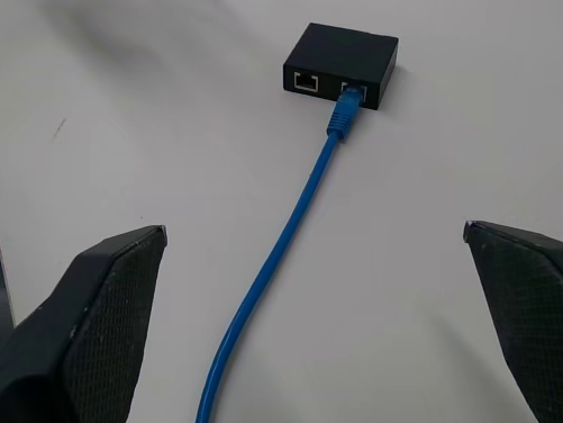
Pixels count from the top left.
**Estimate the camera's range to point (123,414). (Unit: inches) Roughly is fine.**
3

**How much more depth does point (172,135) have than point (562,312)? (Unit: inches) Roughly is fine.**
7

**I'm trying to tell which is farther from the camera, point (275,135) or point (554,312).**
point (275,135)

